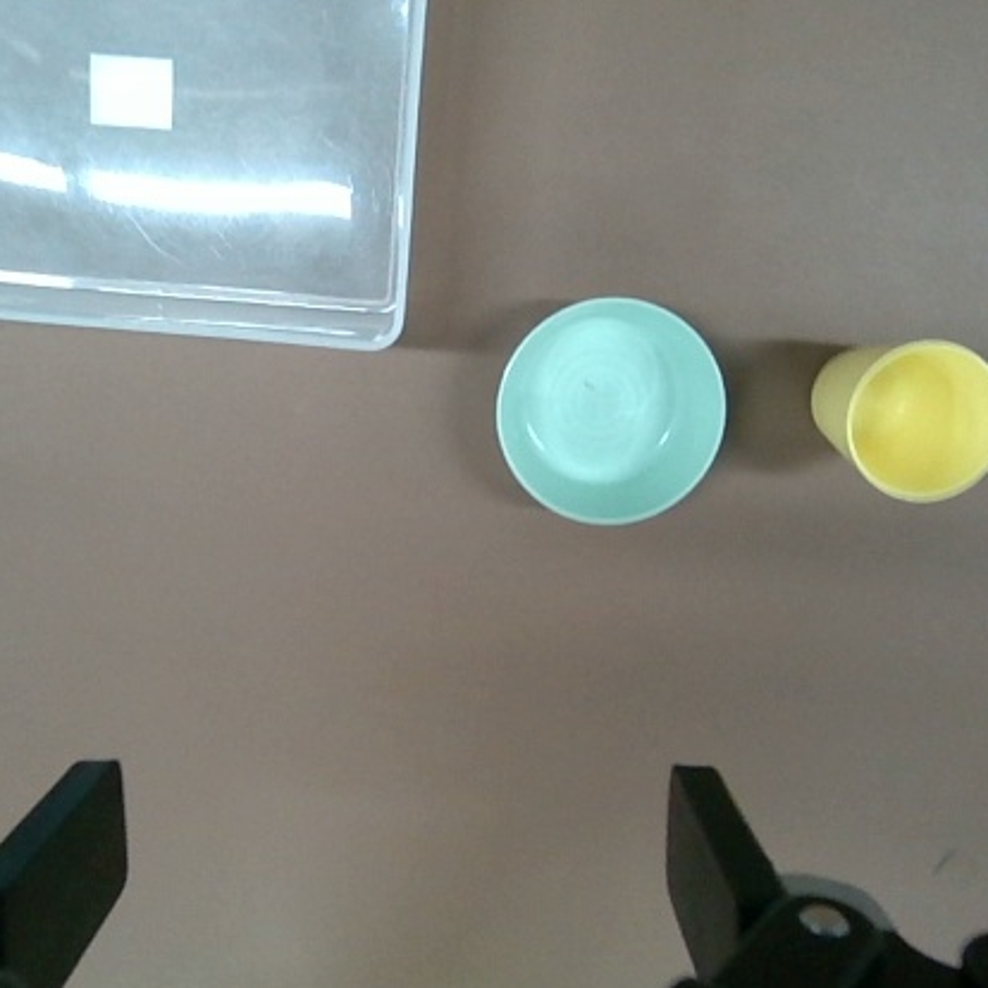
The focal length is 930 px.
To look directly at the yellow cup, should a person facing the camera head-on turn left or right?
left

To tow the yellow cup closer to the centre of the photo, which side of it should the rope be tied to, left or right?
left

